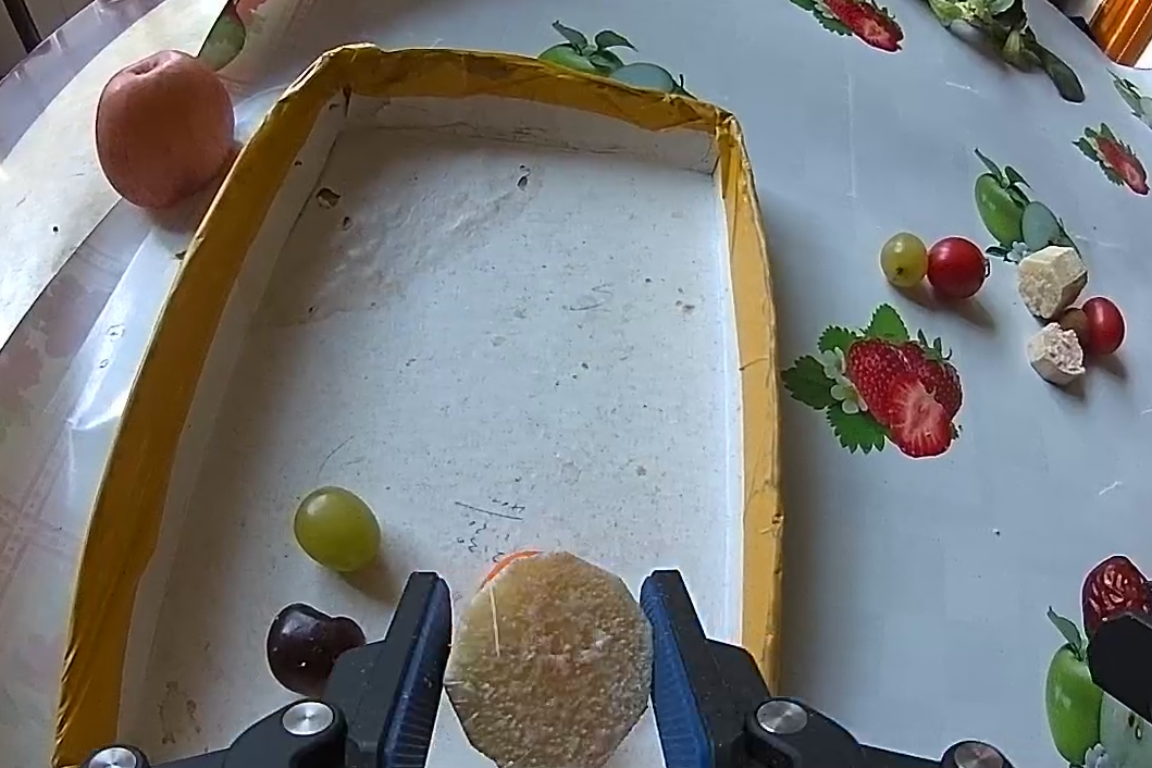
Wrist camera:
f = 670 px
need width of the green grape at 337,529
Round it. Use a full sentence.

The width of the green grape at 337,529 is 0.03 m.

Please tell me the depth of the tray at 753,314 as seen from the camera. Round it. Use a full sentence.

In this image, the depth of the tray at 753,314 is roughly 0.22 m.

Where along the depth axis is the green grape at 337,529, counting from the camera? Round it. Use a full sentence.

From the lens, the green grape at 337,529 is about 0.19 m away.

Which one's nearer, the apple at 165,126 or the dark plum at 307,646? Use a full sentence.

Measured from the camera, the closer of the apple at 165,126 and the dark plum at 307,646 is the dark plum.

